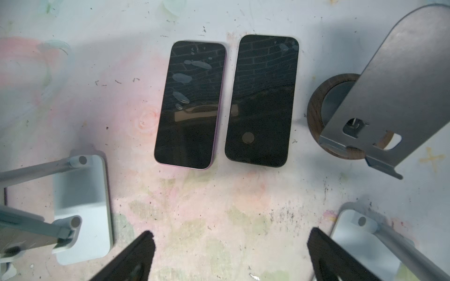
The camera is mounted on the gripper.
**Rotate the picture 90 degrees clockwise. Does the purple phone @ 192,104 end up below or above the black phone @ 263,102?
1) below
2) above**
2)

**Drawing a vertical line through the black phone @ 263,102, how many of the purple phone @ 192,104 and the black phone @ 263,102 lie strictly to its right in the picture: one or none?
1) none
2) one**
1)

